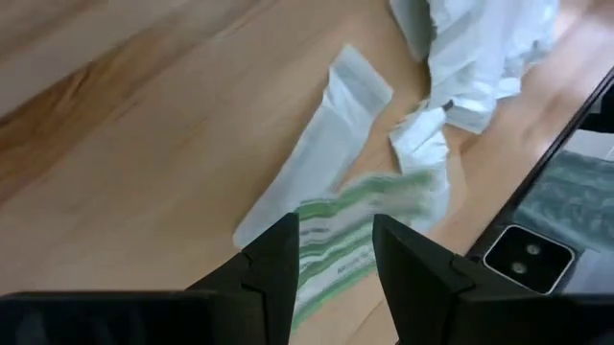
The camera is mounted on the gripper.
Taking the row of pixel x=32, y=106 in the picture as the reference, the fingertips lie below it.
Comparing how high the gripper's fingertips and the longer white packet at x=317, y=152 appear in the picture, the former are lower.
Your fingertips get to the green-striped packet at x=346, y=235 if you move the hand 1 cm right, 2 cm down and 3 cm forward.
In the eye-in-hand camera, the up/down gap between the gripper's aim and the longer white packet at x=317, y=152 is 2 cm up.
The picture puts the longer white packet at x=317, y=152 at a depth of 12 cm.
